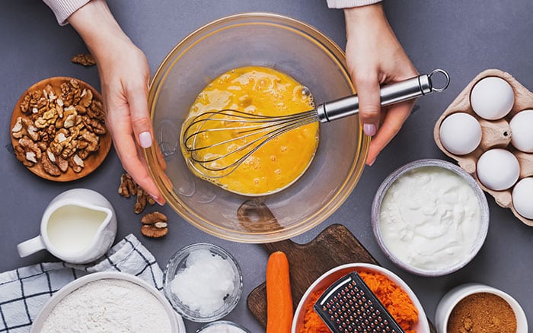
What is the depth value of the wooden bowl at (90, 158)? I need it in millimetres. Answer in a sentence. The distance from the camera to the wooden bowl at (90, 158) is 925mm.
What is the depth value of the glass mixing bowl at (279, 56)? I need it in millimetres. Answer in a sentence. The distance from the camera to the glass mixing bowl at (279, 56) is 893mm.
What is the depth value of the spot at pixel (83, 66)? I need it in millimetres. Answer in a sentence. The distance from the camera to the spot at pixel (83, 66) is 940mm.
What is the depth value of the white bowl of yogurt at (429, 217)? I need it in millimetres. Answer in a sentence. The distance from the camera to the white bowl of yogurt at (429, 217) is 910mm.
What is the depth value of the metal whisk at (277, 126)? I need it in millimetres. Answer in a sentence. The distance from the camera to the metal whisk at (277, 126) is 880mm.
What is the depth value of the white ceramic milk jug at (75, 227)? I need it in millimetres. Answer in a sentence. The distance from the camera to the white ceramic milk jug at (75, 227) is 918mm.
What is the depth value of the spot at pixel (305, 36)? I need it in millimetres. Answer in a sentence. The estimated depth of the spot at pixel (305, 36) from the camera is 871mm.
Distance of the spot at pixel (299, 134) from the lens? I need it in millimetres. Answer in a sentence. The camera is separated from the spot at pixel (299, 134) by 885mm.
